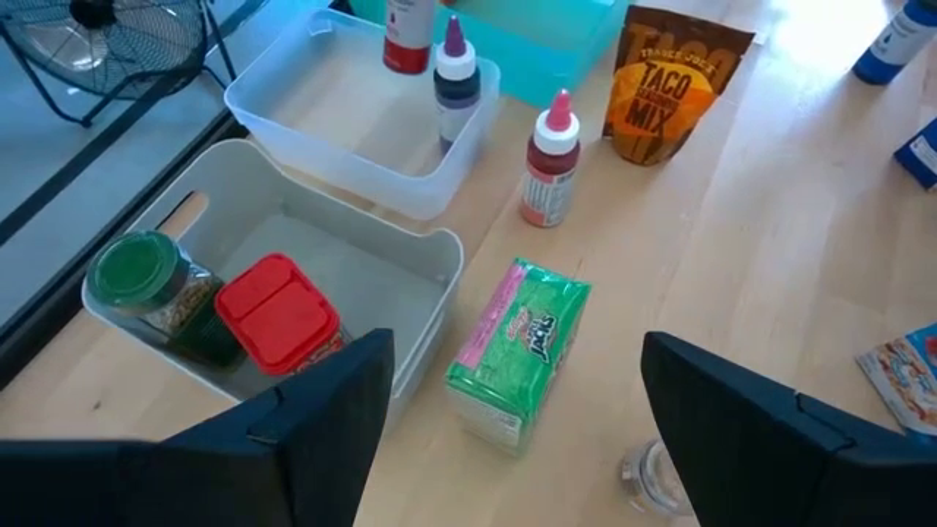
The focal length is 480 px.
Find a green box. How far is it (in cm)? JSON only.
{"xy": [517, 344], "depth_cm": 20.2}
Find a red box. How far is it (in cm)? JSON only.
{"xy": [278, 312], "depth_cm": 25.3}
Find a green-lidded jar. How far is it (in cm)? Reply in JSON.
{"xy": [139, 278], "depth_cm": 23.4}
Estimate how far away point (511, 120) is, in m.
0.42
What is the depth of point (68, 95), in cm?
153.0
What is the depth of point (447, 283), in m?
0.34
